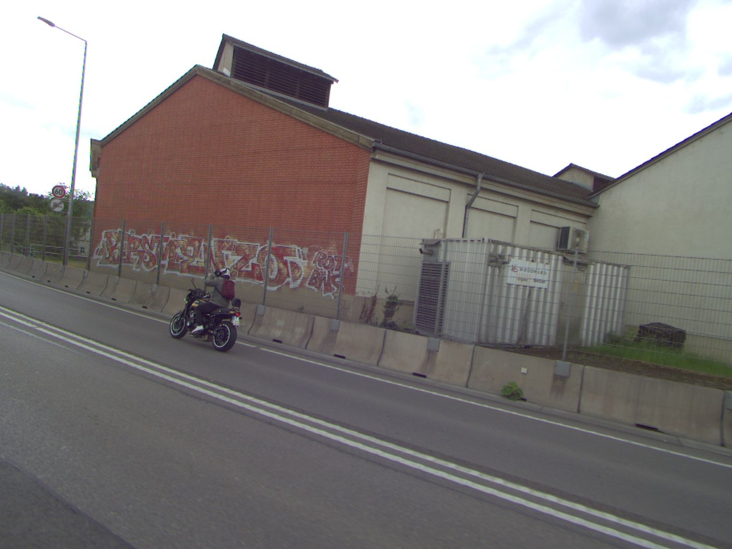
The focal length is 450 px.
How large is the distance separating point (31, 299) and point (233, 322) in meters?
8.15

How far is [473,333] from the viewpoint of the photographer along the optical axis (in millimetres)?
10837

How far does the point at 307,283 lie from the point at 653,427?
9.58m

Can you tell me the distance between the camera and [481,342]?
10.9 meters

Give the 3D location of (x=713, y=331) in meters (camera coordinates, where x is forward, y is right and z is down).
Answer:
(14.54, 10.72, 1.69)

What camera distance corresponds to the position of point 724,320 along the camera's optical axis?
1432 cm

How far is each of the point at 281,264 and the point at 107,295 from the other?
6.92 m

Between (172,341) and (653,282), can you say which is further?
(653,282)

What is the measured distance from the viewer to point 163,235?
1489cm

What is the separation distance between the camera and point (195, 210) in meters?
17.1

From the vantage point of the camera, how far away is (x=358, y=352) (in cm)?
1045

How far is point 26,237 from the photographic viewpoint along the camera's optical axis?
2205cm

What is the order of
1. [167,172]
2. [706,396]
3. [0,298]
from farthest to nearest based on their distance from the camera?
1. [167,172]
2. [0,298]
3. [706,396]

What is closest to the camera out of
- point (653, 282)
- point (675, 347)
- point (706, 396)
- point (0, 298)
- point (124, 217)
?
point (706, 396)

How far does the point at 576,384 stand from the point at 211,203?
13.4m

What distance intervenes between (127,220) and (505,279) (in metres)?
16.1

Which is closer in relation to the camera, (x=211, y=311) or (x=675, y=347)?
(x=211, y=311)

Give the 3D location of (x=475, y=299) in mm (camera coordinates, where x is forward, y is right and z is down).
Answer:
(11012, 2609, 596)

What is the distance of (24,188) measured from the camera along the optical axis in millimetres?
54109

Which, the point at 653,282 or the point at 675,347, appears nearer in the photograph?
the point at 675,347

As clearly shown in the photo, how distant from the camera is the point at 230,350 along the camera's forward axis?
30.7 feet

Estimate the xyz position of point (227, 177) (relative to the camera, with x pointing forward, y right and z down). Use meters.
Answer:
(16.31, -5.07, -3.42)

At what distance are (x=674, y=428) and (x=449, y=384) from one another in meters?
3.72
